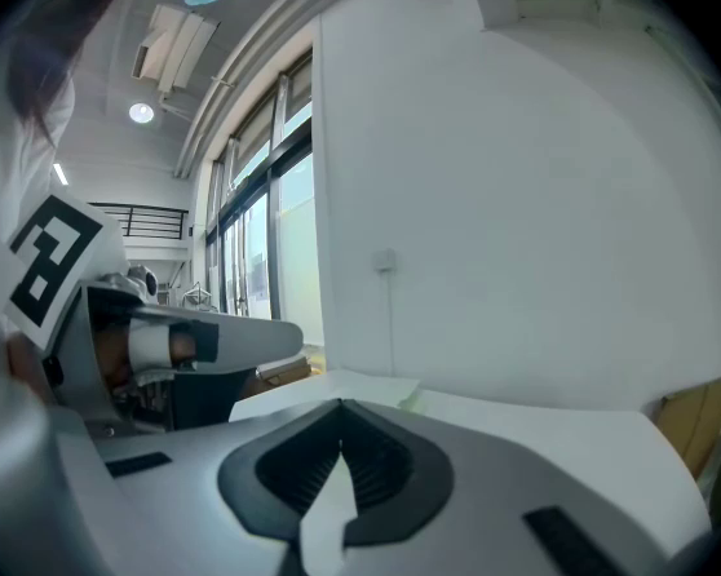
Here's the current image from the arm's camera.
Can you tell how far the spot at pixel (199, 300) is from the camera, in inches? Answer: about 93.5 in
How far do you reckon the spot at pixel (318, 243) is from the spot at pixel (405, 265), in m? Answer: about 0.491 m
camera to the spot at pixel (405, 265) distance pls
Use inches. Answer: about 30.0 in
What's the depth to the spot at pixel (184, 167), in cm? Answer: about 359.3 cm
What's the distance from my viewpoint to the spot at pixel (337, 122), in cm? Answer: about 96.9 cm
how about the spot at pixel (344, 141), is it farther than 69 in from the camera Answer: no
